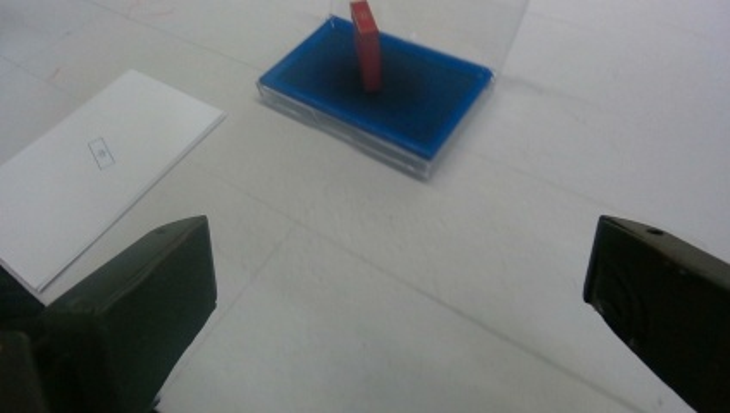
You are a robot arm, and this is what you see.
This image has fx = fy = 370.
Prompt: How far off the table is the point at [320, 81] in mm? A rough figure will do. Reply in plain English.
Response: It's 16 millimeters up.

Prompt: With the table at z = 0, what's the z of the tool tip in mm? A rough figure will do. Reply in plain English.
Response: The drop is 79 millimeters.

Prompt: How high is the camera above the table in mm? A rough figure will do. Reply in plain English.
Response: The camera is at 180 millimeters.

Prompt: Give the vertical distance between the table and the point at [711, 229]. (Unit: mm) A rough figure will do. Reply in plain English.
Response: Its height is 0 millimeters.

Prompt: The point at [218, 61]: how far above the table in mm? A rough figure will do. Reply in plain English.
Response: Its height is 0 millimeters.

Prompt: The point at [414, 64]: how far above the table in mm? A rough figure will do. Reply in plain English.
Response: Its height is 15 millimeters.

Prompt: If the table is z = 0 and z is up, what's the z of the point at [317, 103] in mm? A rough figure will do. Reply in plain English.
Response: Its height is 16 millimeters.

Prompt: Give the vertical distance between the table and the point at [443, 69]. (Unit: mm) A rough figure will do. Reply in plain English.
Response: It's 15 millimeters up.

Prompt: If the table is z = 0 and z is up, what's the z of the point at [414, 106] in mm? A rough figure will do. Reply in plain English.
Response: It's 16 millimeters up.

